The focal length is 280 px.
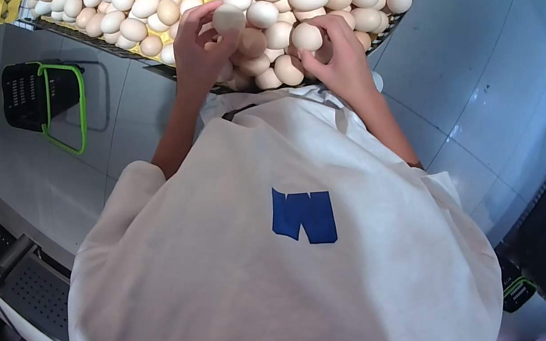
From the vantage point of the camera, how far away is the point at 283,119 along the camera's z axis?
32.0cm

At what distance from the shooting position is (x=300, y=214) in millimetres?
212

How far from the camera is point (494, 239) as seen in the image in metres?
1.66

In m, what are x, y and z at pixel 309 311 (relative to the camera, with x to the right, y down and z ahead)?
(0.023, 0.089, 0.157)

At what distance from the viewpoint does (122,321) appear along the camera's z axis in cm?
14.5

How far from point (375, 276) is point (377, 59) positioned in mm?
1261

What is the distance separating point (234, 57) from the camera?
1.370 feet

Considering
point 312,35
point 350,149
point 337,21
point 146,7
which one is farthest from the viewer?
point 146,7

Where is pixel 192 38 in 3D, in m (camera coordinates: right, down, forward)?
(-0.098, -0.160, 0.296)

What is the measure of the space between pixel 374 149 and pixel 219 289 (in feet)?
0.69

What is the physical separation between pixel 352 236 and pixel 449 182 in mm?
248

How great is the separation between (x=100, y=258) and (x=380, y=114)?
14.15 inches

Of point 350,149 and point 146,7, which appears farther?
point 146,7

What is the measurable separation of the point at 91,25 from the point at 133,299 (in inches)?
20.02

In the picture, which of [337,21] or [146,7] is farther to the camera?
[146,7]

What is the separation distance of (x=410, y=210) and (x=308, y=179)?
3.64 inches

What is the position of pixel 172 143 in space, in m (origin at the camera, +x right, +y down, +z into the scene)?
(-0.142, -0.038, 0.366)

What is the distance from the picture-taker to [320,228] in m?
0.20

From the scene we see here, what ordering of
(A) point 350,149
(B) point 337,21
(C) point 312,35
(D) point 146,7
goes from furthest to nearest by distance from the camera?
(D) point 146,7
(C) point 312,35
(B) point 337,21
(A) point 350,149

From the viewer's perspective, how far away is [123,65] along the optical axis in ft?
4.12

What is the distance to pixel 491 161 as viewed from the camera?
53.75 inches

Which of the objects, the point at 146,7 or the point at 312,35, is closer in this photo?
the point at 312,35

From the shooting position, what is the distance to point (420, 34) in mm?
1091
